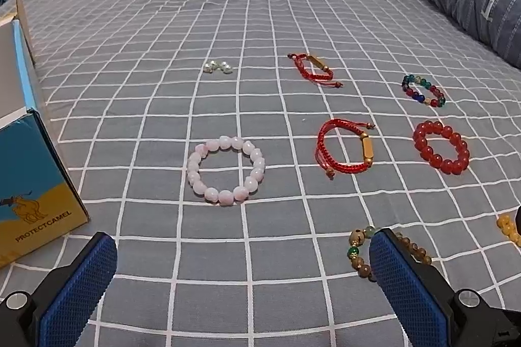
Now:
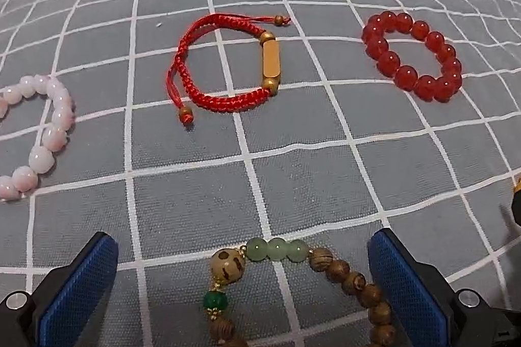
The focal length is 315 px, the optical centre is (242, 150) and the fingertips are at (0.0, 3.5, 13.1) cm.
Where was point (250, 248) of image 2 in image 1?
[368, 231]
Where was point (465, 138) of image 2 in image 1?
[468, 193]
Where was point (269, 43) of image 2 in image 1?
[365, 139]
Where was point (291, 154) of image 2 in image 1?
[380, 194]
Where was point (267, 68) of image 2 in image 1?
[366, 153]
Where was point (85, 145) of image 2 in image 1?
[274, 180]
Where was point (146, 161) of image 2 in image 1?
[312, 192]
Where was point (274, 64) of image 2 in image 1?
[369, 151]
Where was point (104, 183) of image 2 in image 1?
[290, 200]
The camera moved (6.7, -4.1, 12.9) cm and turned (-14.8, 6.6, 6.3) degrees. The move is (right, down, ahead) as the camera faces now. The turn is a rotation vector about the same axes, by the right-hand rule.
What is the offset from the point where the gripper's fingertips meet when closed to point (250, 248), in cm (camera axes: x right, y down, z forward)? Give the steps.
Match in image 1: (368, 231)
Lens distortion: noticeable, but triangulation still works here
With the camera's turn undone = (368, 231) rotated by (14.8, -6.6, -6.3) degrees = (328, 135)
Disparity in y = 135 - 248 = -113 px
Pixels from centre = 135 - 150 = -15 px
Depth = (focal length * move down - pixels from centre * move ahead) / disparity = (315 * (-4.1) - (-15) * 12.9) / (-113) = (-1291.5 - (-193.5)) / (-113) = -1098 / (-113) = 9.7 cm
Right of the camera: about 0.3 cm
Down from the camera: about 3.2 cm
From the fingertips = (right, down, depth) - fingertips = (0.3, 3.2, 9.7) - (0.0, 3.5, 13.1) = (0.3, -0.3, -3.4) cm
Would closing now pinch that exact spot? maybe
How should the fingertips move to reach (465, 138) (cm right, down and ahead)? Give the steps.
Match in image 1: (468, 193)
Lens distortion: too large to triangulate
Estimated depth: about 14.0 cm
Right of the camera: about 12.2 cm
Down from the camera: about -0.6 cm
From the fingertips = (right, down, depth) - fingertips = (12.2, -0.6, 14.0) - (0.0, 3.5, 13.1) = (12.2, -4.1, 0.9) cm
Would closing now pinch that exact spot? no
